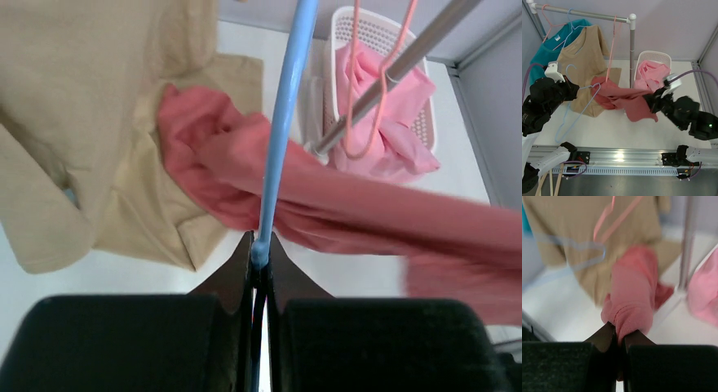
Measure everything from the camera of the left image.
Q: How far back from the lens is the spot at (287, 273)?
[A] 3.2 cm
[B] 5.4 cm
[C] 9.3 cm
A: C
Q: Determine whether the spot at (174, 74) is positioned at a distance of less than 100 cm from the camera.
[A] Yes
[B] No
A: A
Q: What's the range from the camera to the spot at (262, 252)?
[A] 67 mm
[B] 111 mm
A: B
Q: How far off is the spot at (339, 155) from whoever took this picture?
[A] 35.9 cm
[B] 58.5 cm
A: B
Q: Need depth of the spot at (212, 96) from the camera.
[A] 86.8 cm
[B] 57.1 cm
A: B
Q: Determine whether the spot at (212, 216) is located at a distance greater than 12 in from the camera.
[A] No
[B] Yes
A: B
